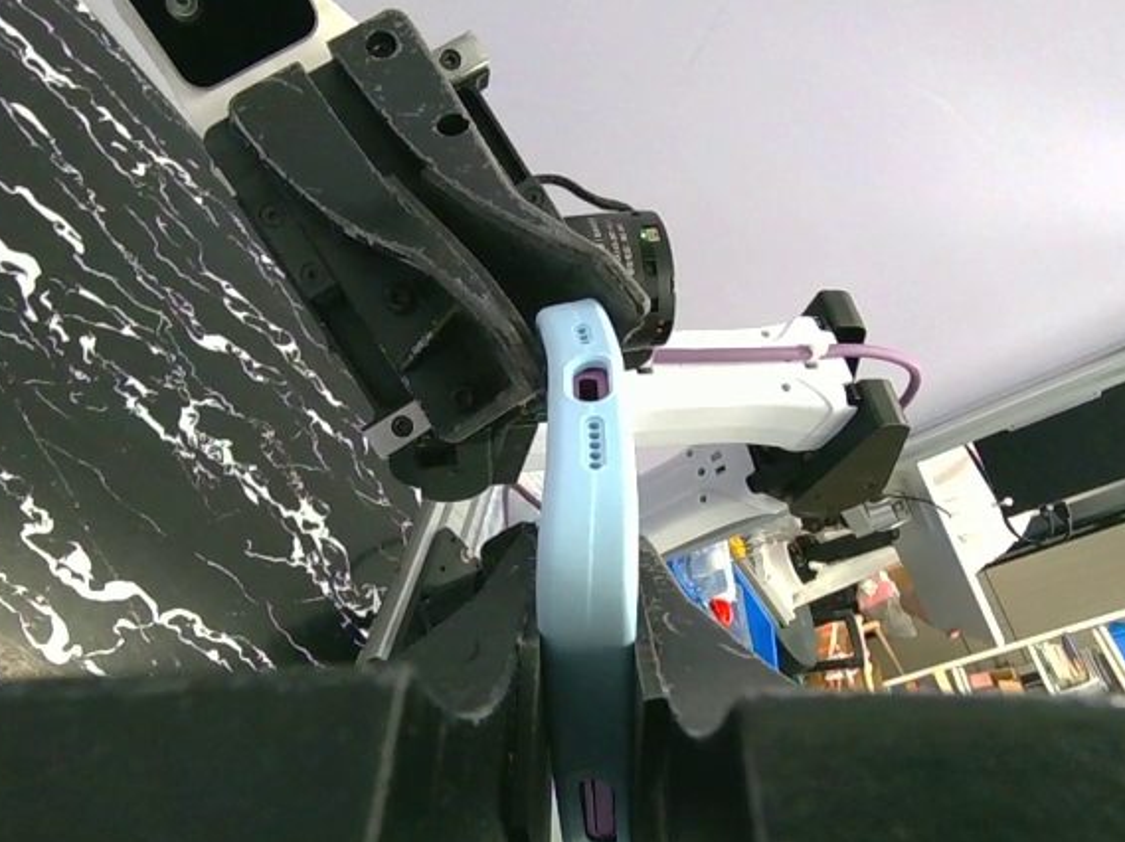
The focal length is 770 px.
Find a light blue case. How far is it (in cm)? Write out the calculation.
Location: (588, 538)
Endpoints: (536, 606), (637, 606)
Size in pixels = 637 - 536 = 101 px
Physical size ≈ 1.2 cm
Depth = focal length × physical size / size in pixels = 770 × 1.2 / 101 = 9.1 cm
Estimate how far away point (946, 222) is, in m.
0.754
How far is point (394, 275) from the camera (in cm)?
18.5
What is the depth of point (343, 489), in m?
0.656
